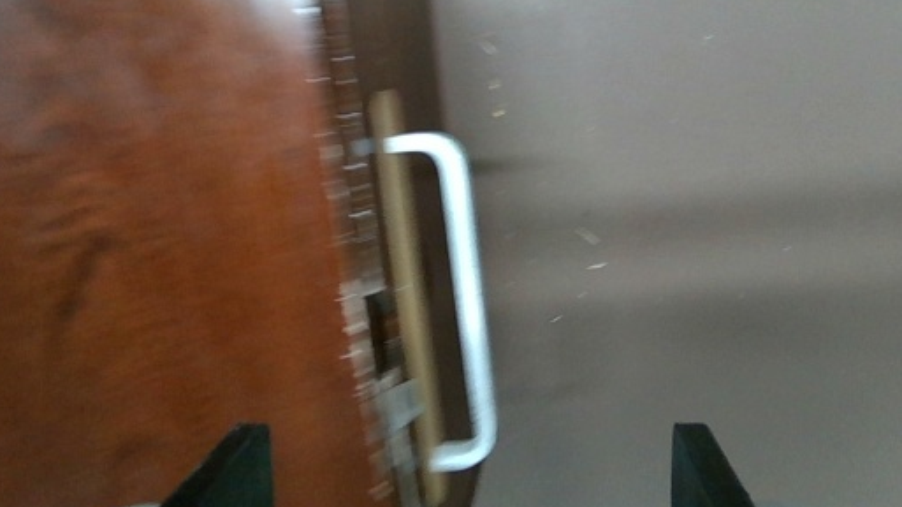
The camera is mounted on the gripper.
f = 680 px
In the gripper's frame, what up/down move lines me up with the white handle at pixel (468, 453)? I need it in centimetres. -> Move 8.0 cm down.
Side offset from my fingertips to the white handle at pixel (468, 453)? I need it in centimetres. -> Estimate: 1.3 cm to the left.
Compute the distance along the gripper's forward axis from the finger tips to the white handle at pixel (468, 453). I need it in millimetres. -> 159 mm in the pointing direction.
